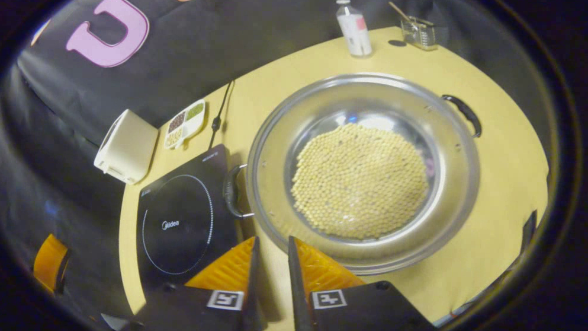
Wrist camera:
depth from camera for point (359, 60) roughly 37.9 centimetres
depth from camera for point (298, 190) roughly 27.2 centimetres
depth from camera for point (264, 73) roughly 48.3 centimetres
